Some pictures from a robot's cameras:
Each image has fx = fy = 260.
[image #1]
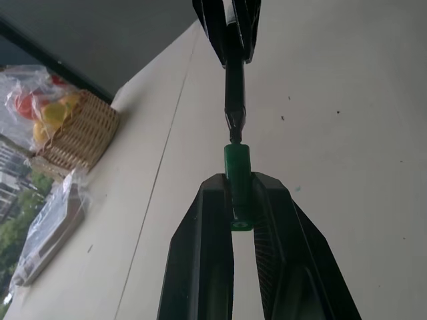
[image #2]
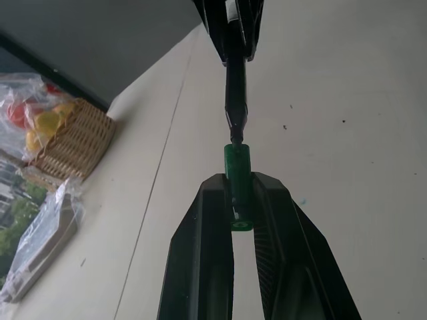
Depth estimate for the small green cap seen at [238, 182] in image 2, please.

The depth is 95 mm.

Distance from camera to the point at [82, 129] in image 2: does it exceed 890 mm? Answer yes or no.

No.

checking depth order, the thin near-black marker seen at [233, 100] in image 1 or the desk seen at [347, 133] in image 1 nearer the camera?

The closer one is the thin near-black marker.

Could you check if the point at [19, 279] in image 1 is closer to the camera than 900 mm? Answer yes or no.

Yes.

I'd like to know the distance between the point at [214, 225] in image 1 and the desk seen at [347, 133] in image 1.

Somewhere around 148 mm.

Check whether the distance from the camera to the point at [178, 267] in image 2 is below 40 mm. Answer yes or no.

No.

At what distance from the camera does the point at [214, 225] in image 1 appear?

About 67 mm from the camera.

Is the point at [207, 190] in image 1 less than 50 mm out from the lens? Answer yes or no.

No.

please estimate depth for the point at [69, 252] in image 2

The depth is 389 mm.

